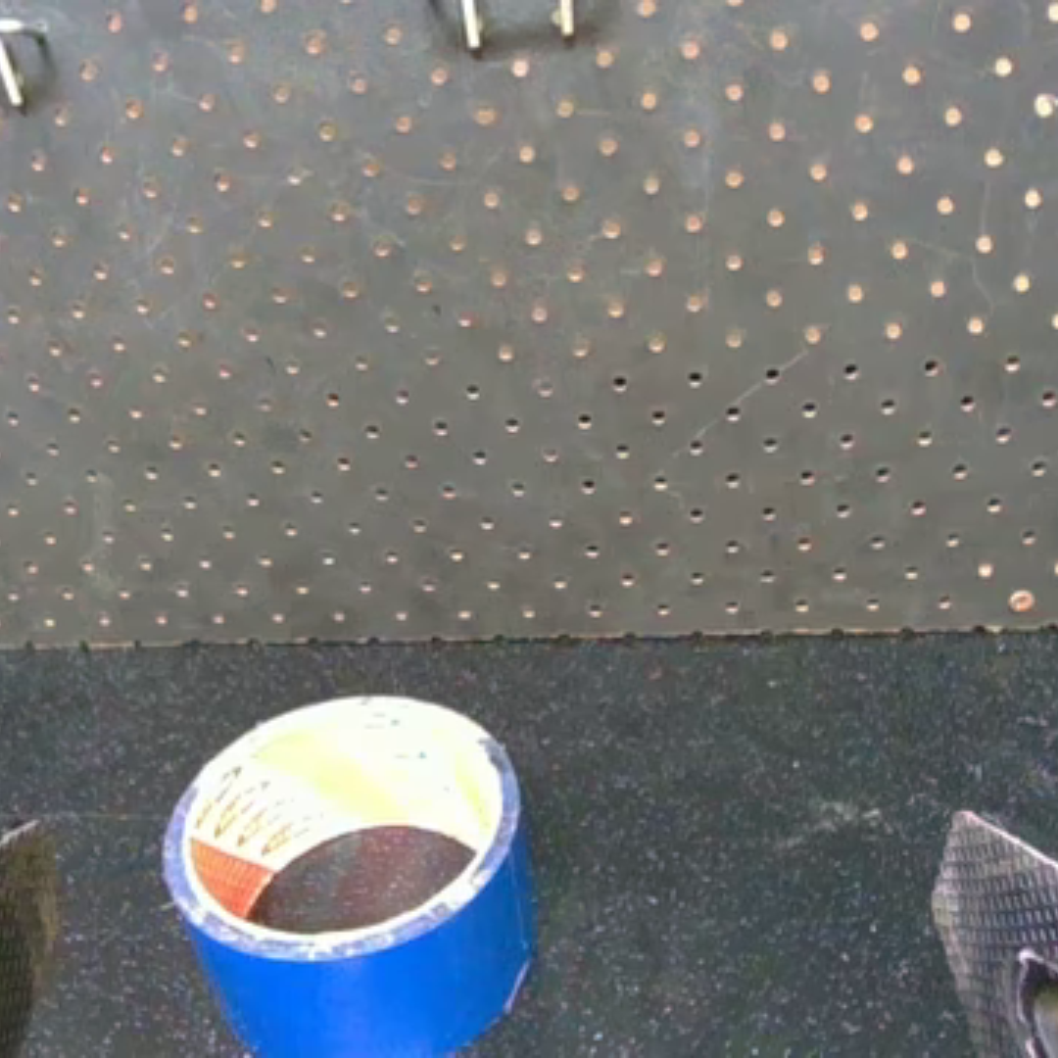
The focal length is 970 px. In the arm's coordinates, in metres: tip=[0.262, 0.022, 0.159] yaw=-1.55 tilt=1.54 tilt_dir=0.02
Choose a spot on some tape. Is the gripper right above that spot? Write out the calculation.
Tape: pixel (348, 865)
Spot straight below the gripper: below the image
Gap right in the image ≈ -0.063 m
Gap up in the image ≈ 0.132 m
Image right, in the arm's axes = (cos(yaw), sin(yaw)) = (cos(-1.55), sin(-1.55)) = (0.021, -1.000)
Image up, in the arm's axes = (-sin(yaw), cos(yaw)) = (1.000, 0.021)
Move = gap right × image right + gap up × image up = -0.063 × (0.021, -1.000) + 0.132 × (1.000, 0.021) = (0.131, 0.066) m
Target = tip + move = (0.262, 0.022) + (0.131, 0.066) = (0.393, 0.088) m
Length of the move = √(0.131² + 0.066²) = 0.147 m
Lined up (within 0.02 m)? 0.147 ≥ 0.02, so no
